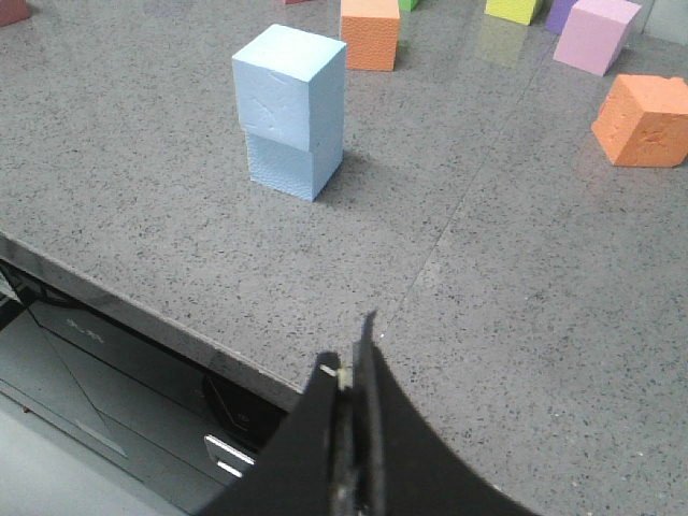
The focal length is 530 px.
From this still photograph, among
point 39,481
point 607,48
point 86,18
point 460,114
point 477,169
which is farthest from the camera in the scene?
point 39,481

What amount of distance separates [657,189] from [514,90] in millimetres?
179

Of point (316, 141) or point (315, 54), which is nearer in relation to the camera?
point (315, 54)

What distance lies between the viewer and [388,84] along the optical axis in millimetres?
567

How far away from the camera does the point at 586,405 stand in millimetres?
331

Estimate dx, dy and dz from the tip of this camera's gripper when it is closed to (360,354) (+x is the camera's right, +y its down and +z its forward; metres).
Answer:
(0.001, -0.009, -0.006)

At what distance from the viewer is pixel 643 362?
353 mm

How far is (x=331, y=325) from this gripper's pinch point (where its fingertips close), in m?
0.25

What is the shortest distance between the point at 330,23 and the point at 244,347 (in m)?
0.46

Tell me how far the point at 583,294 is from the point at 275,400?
233 millimetres

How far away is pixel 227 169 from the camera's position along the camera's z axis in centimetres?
46.3

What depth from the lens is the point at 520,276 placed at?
39.7 centimetres

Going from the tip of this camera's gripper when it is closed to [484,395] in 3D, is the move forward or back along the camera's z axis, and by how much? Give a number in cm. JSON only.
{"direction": "forward", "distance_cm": 21.6}

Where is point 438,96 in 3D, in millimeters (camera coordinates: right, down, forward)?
(102, -157, 557)

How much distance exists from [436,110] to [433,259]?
7.94 inches

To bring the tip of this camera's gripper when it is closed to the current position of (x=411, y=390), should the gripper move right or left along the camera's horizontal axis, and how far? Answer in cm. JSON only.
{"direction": "right", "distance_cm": 4.1}

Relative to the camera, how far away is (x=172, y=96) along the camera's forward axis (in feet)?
1.75

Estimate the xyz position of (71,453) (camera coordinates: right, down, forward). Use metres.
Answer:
(-0.561, 0.432, 1.113)

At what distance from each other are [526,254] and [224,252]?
0.763 feet

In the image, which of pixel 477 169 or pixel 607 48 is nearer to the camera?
pixel 477 169

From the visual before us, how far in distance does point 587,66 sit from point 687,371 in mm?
382

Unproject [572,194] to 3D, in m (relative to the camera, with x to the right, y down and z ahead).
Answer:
(0.201, -0.045, 0.463)

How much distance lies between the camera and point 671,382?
344mm

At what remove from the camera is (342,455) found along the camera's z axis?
0.08 meters

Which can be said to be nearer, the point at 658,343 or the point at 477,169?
the point at 658,343

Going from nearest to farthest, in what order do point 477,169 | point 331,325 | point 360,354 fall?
point 360,354 < point 331,325 < point 477,169

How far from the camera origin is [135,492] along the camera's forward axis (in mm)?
1068
